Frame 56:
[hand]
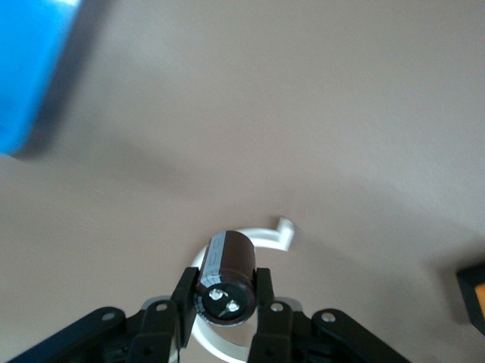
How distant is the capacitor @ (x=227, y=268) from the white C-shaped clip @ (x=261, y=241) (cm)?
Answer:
16.6 centimeters
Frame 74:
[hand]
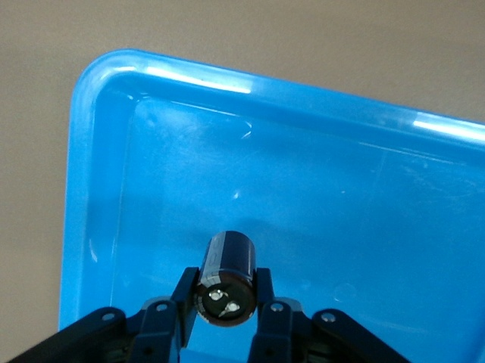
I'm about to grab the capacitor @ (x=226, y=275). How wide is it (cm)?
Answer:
2.6 centimeters
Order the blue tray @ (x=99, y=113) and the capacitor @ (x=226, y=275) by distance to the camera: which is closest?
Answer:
The capacitor
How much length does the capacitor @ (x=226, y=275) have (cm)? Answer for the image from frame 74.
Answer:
5.1 centimeters
